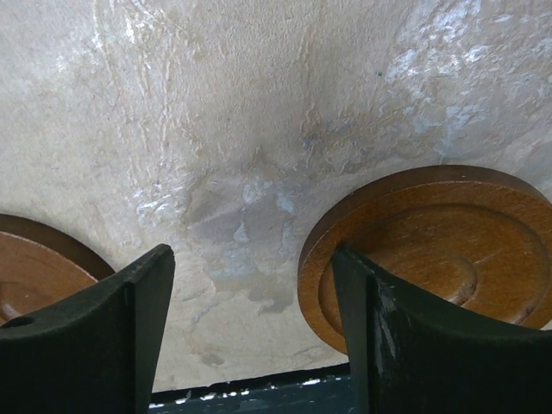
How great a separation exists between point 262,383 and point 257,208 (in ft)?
0.419

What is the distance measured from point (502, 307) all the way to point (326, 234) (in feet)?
0.277

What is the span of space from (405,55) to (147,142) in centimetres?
9.3

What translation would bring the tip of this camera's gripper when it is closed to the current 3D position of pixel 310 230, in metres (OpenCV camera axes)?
(0.024, -0.008, 0.009)

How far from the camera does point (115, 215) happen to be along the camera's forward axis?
15.8 centimetres

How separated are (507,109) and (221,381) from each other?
0.205 metres

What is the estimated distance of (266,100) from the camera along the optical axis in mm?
127

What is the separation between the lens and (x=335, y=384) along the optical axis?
0.215m

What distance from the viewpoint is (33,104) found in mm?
131

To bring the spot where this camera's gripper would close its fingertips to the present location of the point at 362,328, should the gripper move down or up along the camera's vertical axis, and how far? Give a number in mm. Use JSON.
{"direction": "down", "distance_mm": 17}

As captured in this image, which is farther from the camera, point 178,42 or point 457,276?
point 457,276

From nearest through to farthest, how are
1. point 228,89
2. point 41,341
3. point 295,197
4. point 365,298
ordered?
point 41,341 → point 365,298 → point 228,89 → point 295,197

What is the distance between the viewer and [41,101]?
5.14 inches

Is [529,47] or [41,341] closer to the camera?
[41,341]

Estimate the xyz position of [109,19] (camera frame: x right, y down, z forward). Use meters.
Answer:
(-0.052, -0.059, 0.114)

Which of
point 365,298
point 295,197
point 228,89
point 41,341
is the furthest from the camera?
point 295,197

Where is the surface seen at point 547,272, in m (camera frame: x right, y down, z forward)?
(0.105, 0.025, 0.149)

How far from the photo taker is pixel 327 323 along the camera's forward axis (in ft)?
0.573

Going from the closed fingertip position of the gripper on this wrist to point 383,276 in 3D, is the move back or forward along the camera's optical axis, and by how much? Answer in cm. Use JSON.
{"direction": "back", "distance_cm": 4.1}

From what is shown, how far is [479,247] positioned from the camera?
0.147 meters

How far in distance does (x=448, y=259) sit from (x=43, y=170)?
167 millimetres

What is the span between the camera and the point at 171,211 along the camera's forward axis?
15.5cm

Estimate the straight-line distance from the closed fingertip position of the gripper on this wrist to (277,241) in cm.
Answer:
1.6

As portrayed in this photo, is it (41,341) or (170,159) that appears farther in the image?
(170,159)

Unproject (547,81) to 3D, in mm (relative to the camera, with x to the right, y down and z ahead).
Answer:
(84, -39, 120)

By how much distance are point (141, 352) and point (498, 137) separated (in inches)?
5.29

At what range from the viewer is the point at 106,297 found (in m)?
0.088
